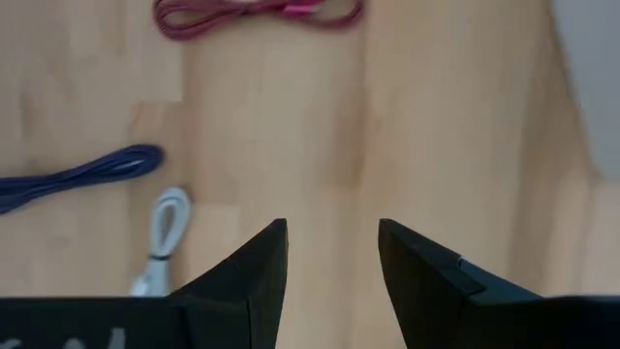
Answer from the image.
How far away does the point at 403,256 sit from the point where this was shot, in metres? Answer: Roughly 0.085 metres.
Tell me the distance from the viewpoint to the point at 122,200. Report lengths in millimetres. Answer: Roughly 260 millimetres.
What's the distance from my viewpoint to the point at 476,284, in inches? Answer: Looks like 2.5 inches.
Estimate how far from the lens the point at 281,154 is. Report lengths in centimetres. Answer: It's 24.2 centimetres away.
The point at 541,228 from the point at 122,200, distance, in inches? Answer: Around 12.9 inches, point to point.
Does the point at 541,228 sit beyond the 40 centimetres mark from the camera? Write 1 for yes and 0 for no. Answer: 0
